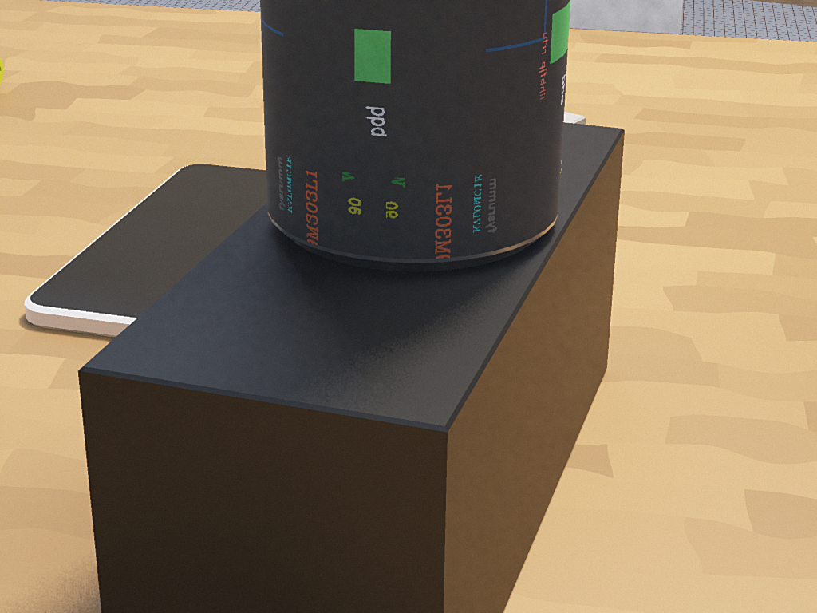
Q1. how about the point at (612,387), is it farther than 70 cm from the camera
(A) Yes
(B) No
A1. (B)

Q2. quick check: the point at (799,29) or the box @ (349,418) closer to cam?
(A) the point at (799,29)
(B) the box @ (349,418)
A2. (B)

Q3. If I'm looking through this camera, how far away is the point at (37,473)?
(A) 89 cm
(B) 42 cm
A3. (B)

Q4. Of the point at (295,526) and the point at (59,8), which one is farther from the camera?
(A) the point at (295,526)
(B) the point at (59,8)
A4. (B)

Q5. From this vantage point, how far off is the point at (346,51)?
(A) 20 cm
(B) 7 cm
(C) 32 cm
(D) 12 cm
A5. (C)

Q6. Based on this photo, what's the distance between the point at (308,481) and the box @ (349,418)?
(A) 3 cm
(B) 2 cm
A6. (B)

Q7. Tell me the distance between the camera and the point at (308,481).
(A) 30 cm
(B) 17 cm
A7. (A)

